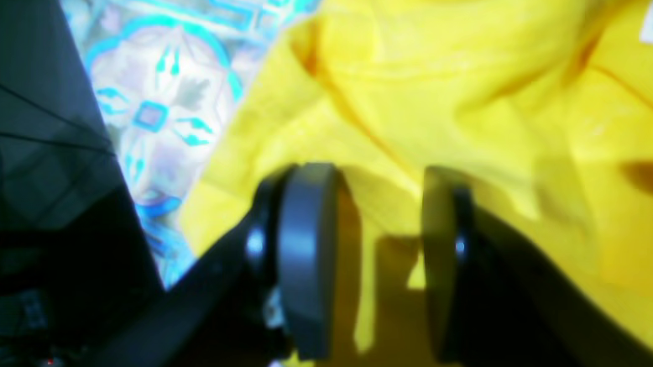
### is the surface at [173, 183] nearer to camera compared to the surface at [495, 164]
No.

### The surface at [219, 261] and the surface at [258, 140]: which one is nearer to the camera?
The surface at [219, 261].

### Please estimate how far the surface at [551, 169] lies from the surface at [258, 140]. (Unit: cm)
8.9 cm.

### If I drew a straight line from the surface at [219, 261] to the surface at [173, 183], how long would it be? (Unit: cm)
12.2 cm.

